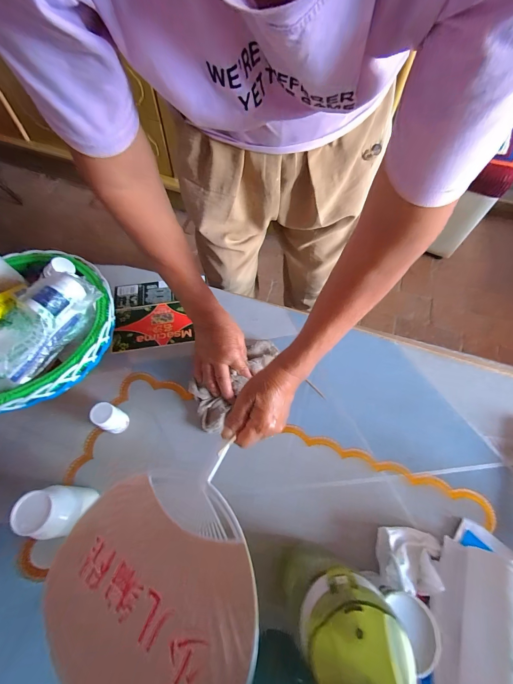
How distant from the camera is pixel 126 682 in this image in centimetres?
24.9

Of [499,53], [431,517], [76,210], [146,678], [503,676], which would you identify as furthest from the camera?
[76,210]

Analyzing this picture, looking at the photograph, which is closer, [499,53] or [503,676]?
[499,53]

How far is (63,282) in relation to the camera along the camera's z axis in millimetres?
372

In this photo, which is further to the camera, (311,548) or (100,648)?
(311,548)

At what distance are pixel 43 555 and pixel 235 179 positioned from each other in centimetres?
58.5

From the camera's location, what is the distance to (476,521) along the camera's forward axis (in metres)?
0.384

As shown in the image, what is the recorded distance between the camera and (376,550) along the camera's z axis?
361 mm

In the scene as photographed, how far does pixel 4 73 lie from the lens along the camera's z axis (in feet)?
3.900

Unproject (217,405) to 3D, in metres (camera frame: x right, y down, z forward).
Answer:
(-0.060, 0.098, 0.442)

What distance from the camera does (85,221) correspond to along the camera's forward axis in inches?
58.18

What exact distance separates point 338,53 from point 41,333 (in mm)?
399

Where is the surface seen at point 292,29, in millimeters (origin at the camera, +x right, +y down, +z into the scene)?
(19, -167, 154)

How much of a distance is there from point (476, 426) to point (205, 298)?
45.6cm

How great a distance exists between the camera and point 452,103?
18.0cm

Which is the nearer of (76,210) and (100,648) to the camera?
(100,648)

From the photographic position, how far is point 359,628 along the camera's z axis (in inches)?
6.73

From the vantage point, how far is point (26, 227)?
1.334m

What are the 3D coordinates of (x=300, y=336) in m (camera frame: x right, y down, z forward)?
(0.052, -0.007, 0.335)

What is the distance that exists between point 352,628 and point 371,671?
2.0 cm

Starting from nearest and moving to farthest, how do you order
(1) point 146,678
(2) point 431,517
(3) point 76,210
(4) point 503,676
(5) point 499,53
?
1. (5) point 499,53
2. (1) point 146,678
3. (4) point 503,676
4. (2) point 431,517
5. (3) point 76,210

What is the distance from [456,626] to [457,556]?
6.9 cm

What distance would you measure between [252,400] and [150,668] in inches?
9.63
